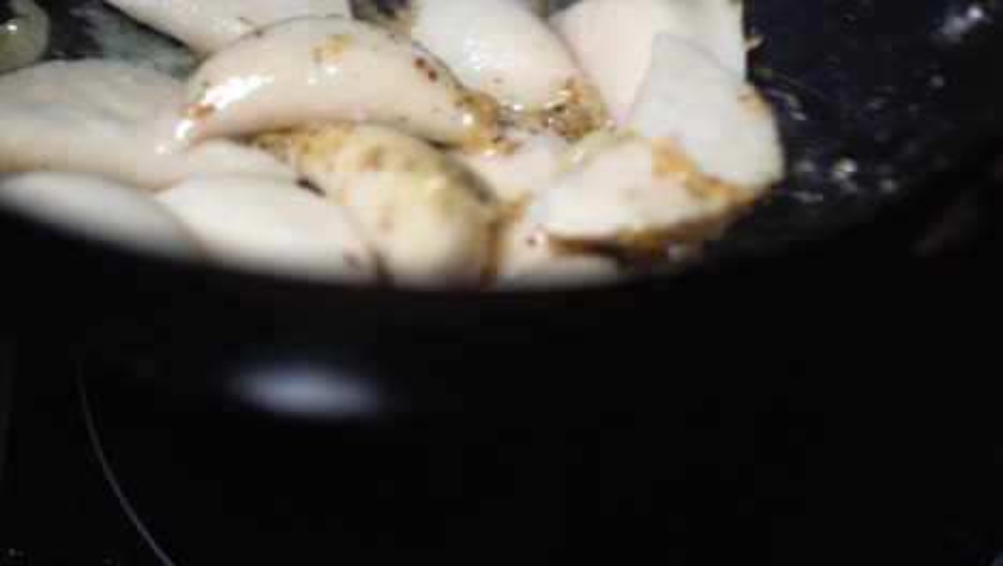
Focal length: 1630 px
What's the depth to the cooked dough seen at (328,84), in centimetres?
Approximately 40.5 centimetres.

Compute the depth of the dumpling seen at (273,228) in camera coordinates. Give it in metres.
0.367 metres, roughly.

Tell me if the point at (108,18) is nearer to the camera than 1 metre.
yes

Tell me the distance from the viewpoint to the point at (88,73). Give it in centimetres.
Roughly 41.6 centimetres from the viewpoint.

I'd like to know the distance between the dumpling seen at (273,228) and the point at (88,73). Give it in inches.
They're about 3.3 inches apart.

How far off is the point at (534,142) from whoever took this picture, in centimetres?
I'd say 41.1 centimetres.

